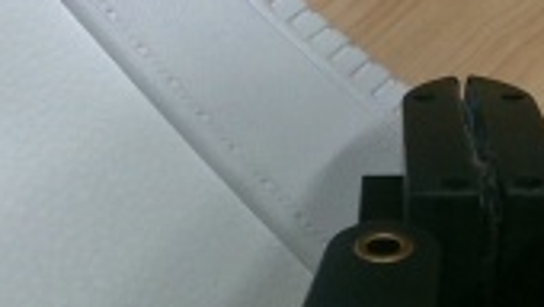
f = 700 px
1. Is the separation between the spot at (257,142) and the camera under 20 inches? True or false?
True.
2. What's the range from the camera to the spot at (372,151)?
Roughly 6.8 inches.
3. Would you say the spot at (462,292) sits under 6.1 inches away from the camera? True or false?
True.
